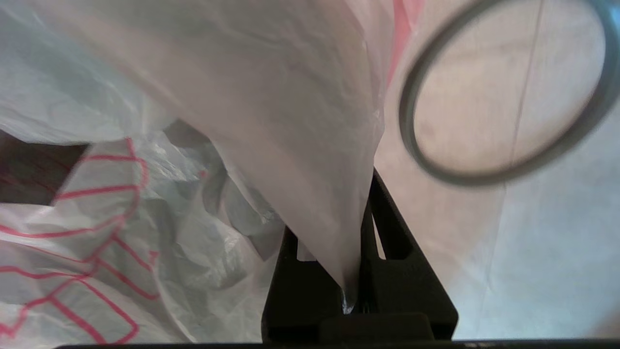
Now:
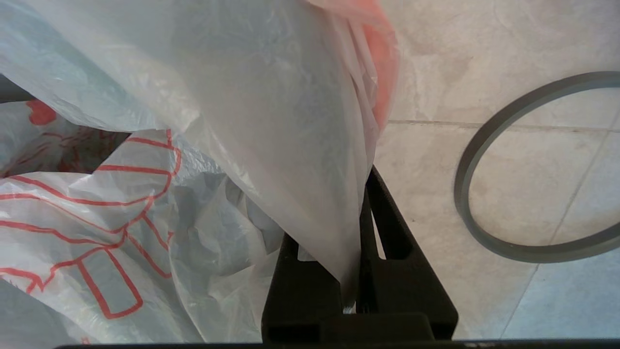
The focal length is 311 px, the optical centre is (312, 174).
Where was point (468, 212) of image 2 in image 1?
[421, 156]
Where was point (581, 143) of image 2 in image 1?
[511, 59]
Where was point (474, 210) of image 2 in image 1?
[428, 151]
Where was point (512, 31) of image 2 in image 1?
out of view
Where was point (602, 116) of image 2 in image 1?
[524, 25]
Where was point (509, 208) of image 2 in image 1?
[461, 140]
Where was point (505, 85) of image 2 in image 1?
[418, 21]
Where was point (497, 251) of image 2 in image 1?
[460, 185]
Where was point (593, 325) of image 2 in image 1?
[569, 223]
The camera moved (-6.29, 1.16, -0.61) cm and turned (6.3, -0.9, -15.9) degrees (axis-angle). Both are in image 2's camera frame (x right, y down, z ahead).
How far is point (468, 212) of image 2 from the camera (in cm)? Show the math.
In image 1: (421, 156)
Lens distortion: small
Corrected for the turn = (421, 156) rotated by (-6.3, 0.9, 15.9) degrees = (423, 221)
Parallax in x = 423 − 468 = -45 px
Pixels from centre = 423 − 312 = 111 px
Depth = (focal length × move right − pixels from centre × move ahead) ÷ parallax = (311 × (-6.29) − 111 × (-0.61)) ÷ (-45) = (-1956.19 − (-67.71)) ÷ (-45) = -1888.48 ÷ (-45) = 42.0 cm
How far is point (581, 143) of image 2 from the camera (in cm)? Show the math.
In image 1: (511, 59)
Lens distortion: small
Corrected for the turn = (511, 59) rotated by (-6.3, 0.9, 15.9) degrees = (532, 153)
Parallax in x = 532 − 581 = -49 px
Pixels from centre = 532 − 312 = 220 px
Depth = (focal length × move right − pixels from centre × move ahead) ÷ parallax = (311 × (-6.29) − 220 × (-0.61)) ÷ (-49) = (-1956.19 − (-134.2)) ÷ (-49) = -1821.99 ÷ (-49) = 37.2 cm
